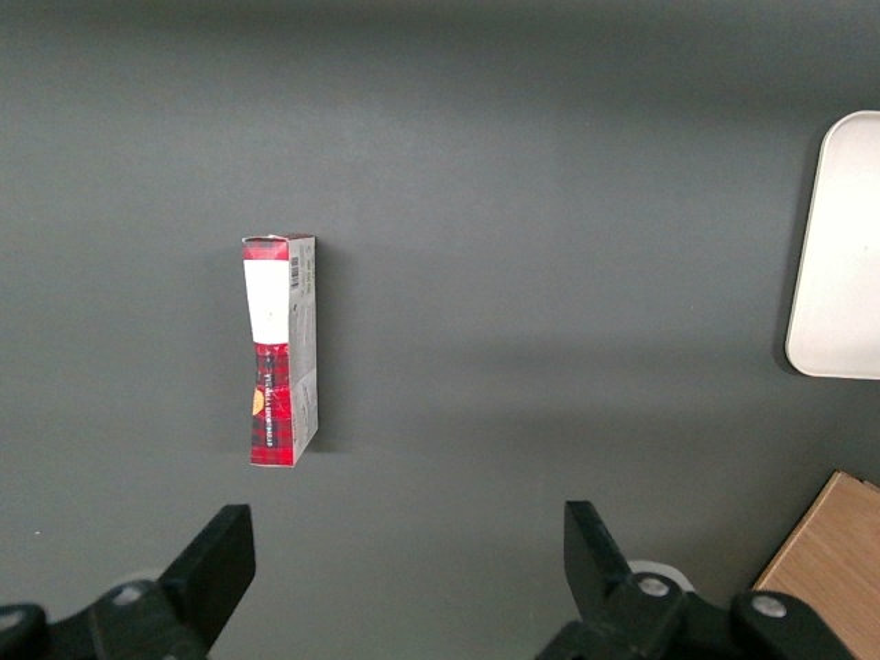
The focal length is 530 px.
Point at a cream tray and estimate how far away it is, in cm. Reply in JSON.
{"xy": [839, 246], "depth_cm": 51.8}
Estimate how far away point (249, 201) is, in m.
0.505
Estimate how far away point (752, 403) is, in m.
0.553
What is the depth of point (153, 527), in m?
0.577
